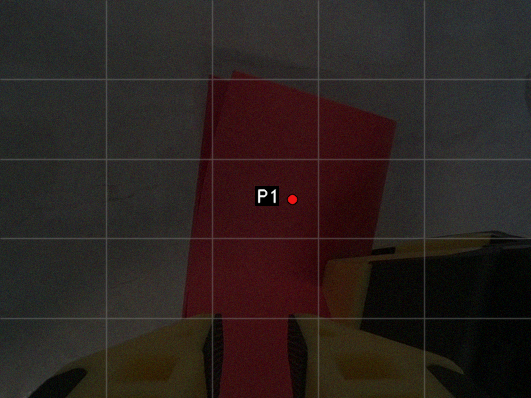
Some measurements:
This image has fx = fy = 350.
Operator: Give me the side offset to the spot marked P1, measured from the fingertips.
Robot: Right: 16 millimeters.
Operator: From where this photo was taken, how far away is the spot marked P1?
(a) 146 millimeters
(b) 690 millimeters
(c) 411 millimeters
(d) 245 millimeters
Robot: a
